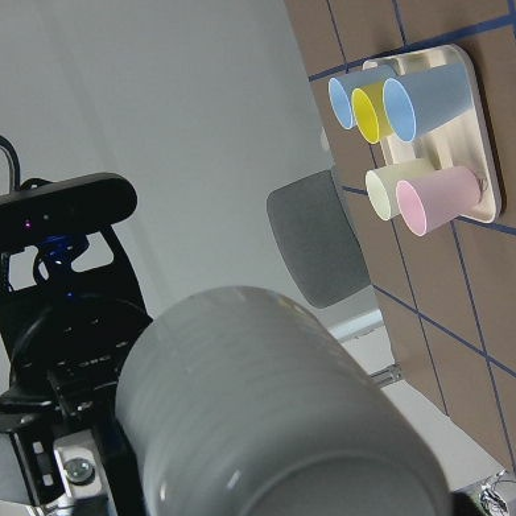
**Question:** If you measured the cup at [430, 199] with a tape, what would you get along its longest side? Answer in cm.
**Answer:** 10.0 cm

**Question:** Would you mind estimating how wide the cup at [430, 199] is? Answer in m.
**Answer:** 0.063 m

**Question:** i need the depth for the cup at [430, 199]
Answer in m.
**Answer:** 0.755 m

